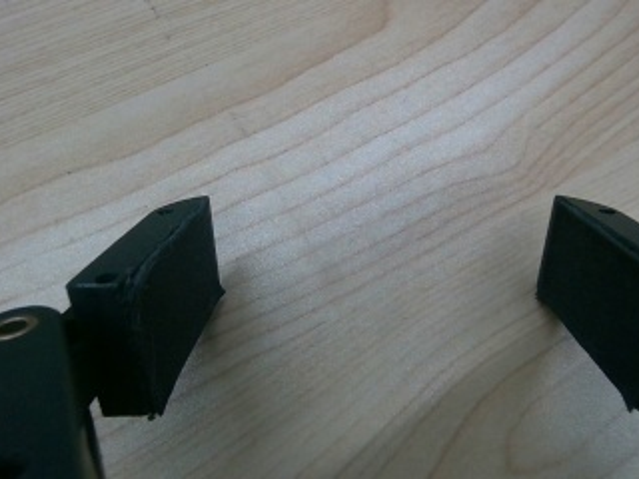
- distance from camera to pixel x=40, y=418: 5.4 cm
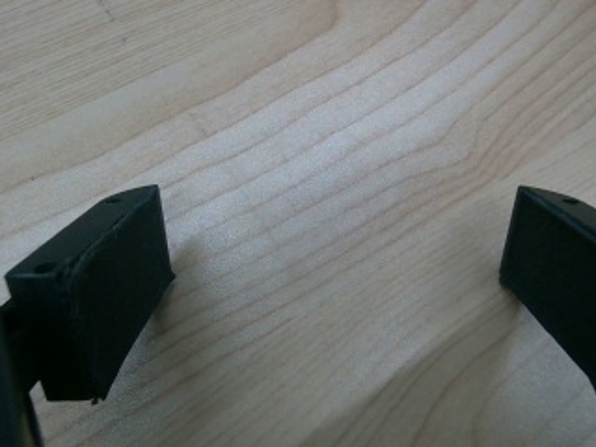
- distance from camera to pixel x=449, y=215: 11.2 cm
